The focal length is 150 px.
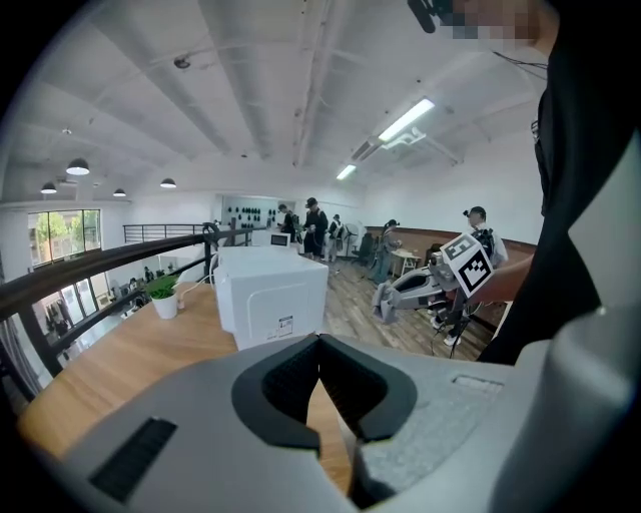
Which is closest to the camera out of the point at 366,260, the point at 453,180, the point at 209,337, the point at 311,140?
the point at 209,337

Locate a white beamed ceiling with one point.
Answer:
[251,91]

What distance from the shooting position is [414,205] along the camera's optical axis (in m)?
3.284

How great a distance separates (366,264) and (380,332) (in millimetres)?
3256

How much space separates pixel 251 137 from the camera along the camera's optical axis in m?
3.267

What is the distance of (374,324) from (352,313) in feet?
1.210

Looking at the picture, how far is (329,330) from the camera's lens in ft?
5.607

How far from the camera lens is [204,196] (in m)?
4.732

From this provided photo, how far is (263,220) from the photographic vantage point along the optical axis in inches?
261.52

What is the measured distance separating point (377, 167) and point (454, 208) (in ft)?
8.821

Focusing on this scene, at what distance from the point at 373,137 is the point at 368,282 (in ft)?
10.066

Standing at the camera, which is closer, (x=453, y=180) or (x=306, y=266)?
(x=306, y=266)

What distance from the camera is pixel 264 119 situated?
8.959 feet

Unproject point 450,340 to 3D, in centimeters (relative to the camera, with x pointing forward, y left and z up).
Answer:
(136.4, -159.2, -101.0)

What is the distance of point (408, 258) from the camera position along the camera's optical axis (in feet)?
10.214

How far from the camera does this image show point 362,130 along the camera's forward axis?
2752mm

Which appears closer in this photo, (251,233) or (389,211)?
(251,233)

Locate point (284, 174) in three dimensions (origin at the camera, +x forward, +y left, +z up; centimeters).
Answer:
(503.3, 124.3, 299.4)
